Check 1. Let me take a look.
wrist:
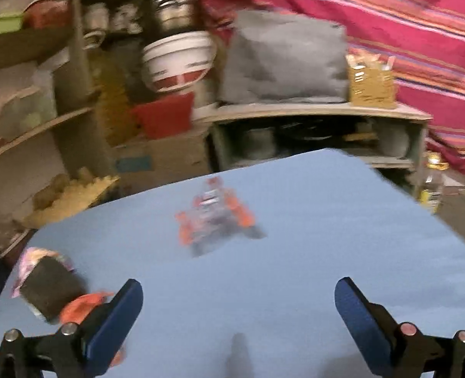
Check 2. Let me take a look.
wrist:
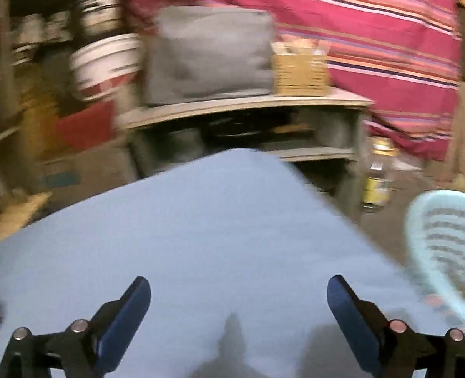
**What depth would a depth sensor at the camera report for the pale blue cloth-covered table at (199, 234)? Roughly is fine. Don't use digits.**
two hundred seventy-three millimetres

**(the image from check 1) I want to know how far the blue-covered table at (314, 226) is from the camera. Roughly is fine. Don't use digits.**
two hundred eighty millimetres

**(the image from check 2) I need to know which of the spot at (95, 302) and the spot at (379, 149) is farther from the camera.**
the spot at (379, 149)

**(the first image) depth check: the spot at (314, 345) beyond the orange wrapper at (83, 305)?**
no

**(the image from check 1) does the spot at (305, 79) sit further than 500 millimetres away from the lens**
yes

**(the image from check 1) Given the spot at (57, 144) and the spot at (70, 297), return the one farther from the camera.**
the spot at (57, 144)

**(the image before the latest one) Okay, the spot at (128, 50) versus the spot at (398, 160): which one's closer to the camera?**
the spot at (398, 160)

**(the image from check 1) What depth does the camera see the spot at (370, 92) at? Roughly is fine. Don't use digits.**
six hundred twenty-two millimetres

